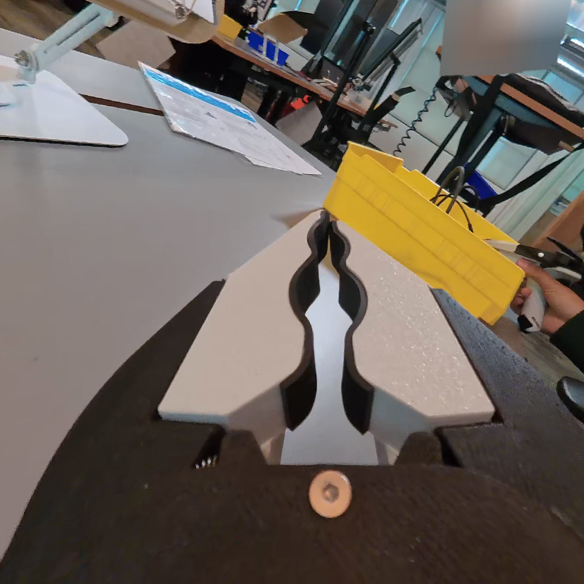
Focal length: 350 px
straight-line distance the spot at column 138, row 31 to the bin located at column 417, row 237:
104.3 in
the spot at column 252, row 209 z-depth:
15.9 in
distance from camera to the bin located at column 417, row 237:
17.0 in
